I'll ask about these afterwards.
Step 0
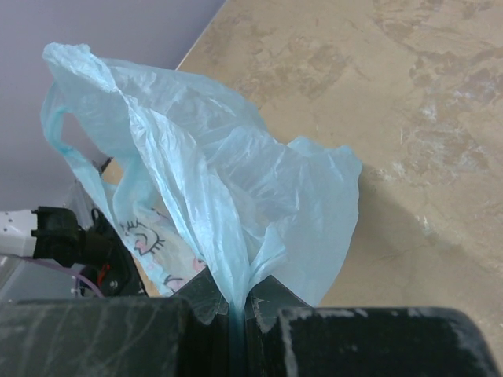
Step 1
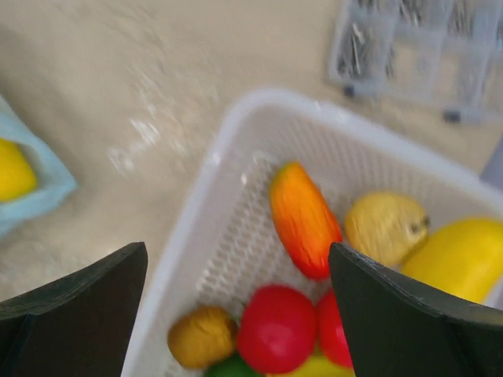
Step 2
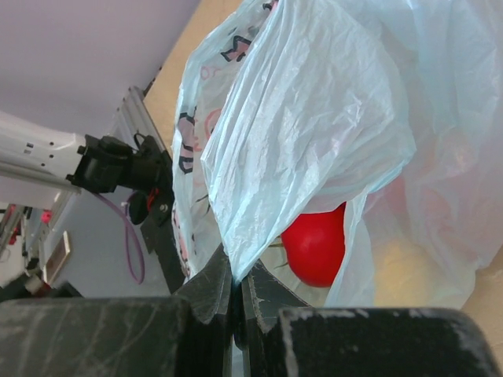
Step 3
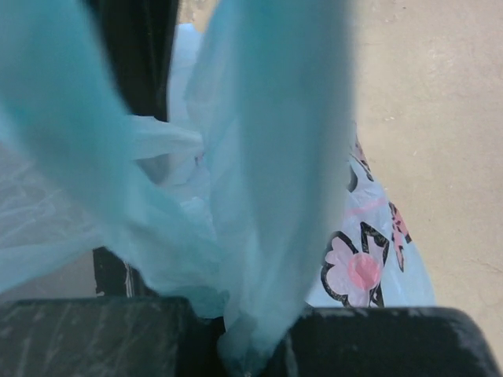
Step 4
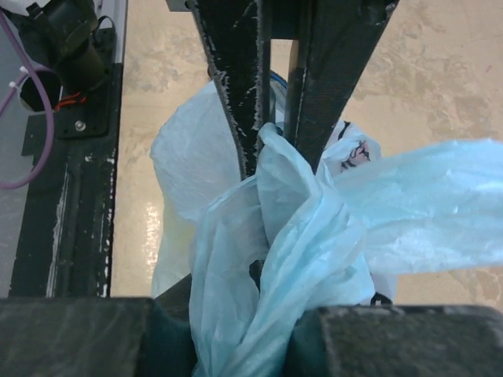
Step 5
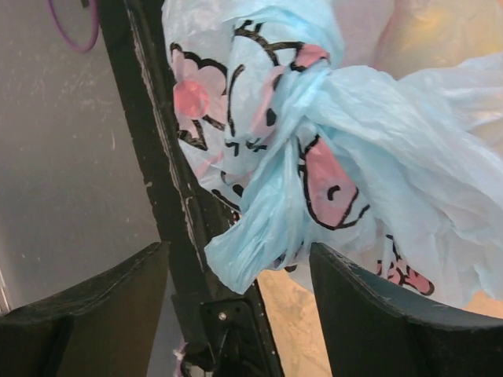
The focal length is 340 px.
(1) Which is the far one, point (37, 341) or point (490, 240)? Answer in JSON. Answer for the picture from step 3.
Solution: {"answer": "point (490, 240)"}
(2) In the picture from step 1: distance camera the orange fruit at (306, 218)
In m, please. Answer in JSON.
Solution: {"answer_m": 0.312}
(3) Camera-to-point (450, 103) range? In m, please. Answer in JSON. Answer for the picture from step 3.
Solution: {"answer_m": 0.342}
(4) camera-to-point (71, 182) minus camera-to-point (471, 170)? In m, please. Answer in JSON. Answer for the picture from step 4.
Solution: {"answer_m": 0.320}
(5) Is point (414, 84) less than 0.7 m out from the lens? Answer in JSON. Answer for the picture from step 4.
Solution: {"answer": true}
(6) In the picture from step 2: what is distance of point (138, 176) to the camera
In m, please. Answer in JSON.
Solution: {"answer_m": 0.579}
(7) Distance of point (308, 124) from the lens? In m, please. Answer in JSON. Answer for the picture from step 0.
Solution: {"answer_m": 0.482}
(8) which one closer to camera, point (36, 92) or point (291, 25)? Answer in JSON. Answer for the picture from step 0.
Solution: {"answer": "point (291, 25)"}
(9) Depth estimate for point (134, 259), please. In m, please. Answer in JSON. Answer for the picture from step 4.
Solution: {"answer_m": 0.387}
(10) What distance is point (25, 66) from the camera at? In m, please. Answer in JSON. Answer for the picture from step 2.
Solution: {"answer_m": 0.667}
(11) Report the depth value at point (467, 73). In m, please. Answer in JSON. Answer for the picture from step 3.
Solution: {"answer_m": 0.342}
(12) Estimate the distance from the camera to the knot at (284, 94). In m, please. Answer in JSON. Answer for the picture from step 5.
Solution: {"answer_m": 0.122}
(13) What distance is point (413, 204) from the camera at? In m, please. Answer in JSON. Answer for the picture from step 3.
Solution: {"answer_m": 0.336}
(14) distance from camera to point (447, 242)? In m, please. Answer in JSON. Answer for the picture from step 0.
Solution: {"answer_m": 0.331}
